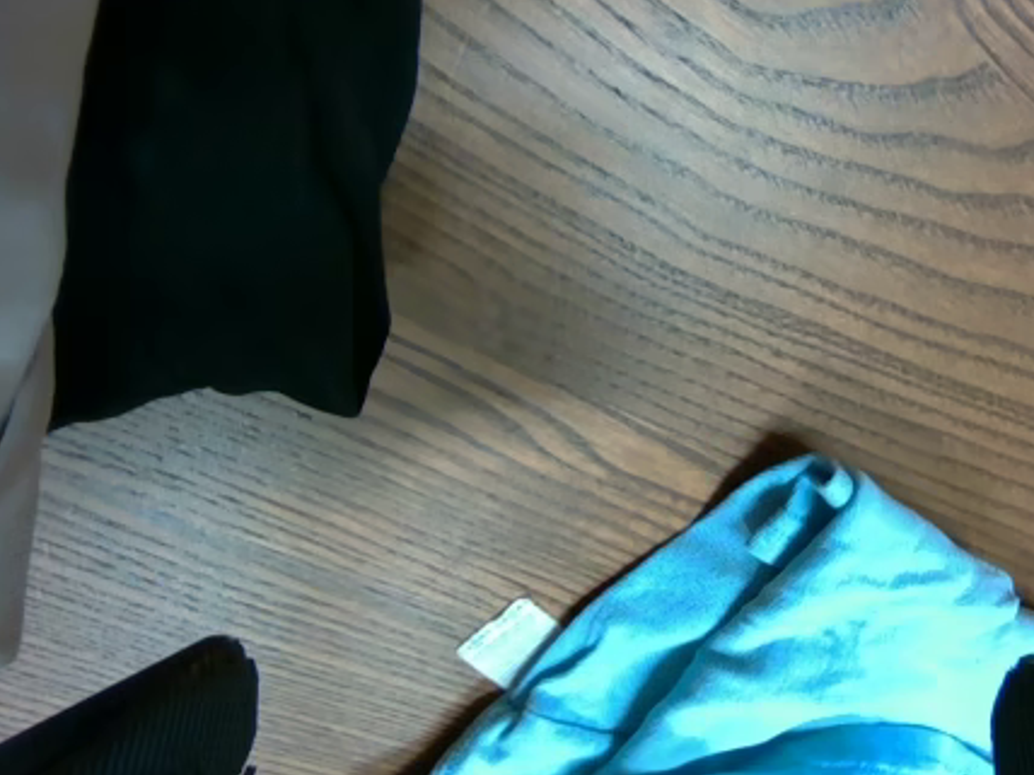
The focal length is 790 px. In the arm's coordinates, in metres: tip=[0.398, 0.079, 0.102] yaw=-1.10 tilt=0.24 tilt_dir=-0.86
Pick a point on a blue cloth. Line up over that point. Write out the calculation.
Blue cloth: at (754, 701)
Going straight down, the gripper lands at: (524, 371)
Gap right in the image ~ 0.056 m
Gap up in the image ~ -0.090 m
Image right, in the arm's axes = (cos(yaw), sin(yaw)) = (cos(-1.10), sin(-1.10)) = (0.454, -0.891)
Image up, in the arm's axes = (-sin(yaw), cos(yaw)) = (0.891, 0.454)
Move = gap right * image right + gap up * image up = 0.056 * (0.454, -0.891) + (-0.090) * (0.891, 0.454) = (-0.055, -0.091) m
Target = tip + move = (0.398, 0.079) + (-0.055, -0.091) = (0.343, -0.012) m
Length of the move = sqrt((-0.055)**2 + (-0.091)**2) = 0.106 m
Already lined up (within 0.02 m)? 0.106 >= 0.02, so no
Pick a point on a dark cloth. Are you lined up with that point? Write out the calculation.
Dark cloth: at (254, 61)
Going straight down, the gripper lands at: (524, 371)
Gap right in the image ~ -0.040 m
Gap up in the image ~ 0.070 m
Image right, in the arm's axes = (cos(yaw), sin(yaw)) = (cos(-1.10), sin(-1.10)) = (0.454, -0.891)
Image up, in the arm's axes = (-sin(yaw), cos(yaw)) = (0.891, 0.454)
Move = gap right * image right + gap up * image up = -0.040 * (0.454, -0.891) + 0.070 * (0.891, 0.454) = (0.044, 0.067) m
Target = tip + move = (0.398, 0.079) + (0.044, 0.067) = (0.442, 0.146) m
Length of the move = sqrt(0.044**2 + 0.067**2) = 0.080 m
Lined up (within 0.02 m)? 0.080 >= 0.02, so no
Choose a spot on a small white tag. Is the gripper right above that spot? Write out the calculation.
Small white tag: at (513, 636)
Going straight down, the gripper lands at: (524, 371)
Gap right in the image ~ -0.007 m
Gap up in the image ~ -0.080 m
Image right, in the arm's axes = (cos(yaw), sin(yaw)) = (cos(-1.10), sin(-1.10)) = (0.454, -0.891)
Image up, in the arm's axes = (-sin(yaw), cos(yaw)) = (0.891, 0.454)
Move = gap right * image right + gap up * image up = -0.007 * (0.454, -0.891) + (-0.080) * (0.891, 0.454) = (-0.074, -0.030) m
Target = tip + move = (0.398, 0.079) + (-0.074, -0.030) = (0.324, 0.049) m
Length of the move = sqrt((-0.074)**2 + (-0.030)**2) = 0.080 m
Lined up (within 0.02 m)? 0.080 >= 0.02, so no
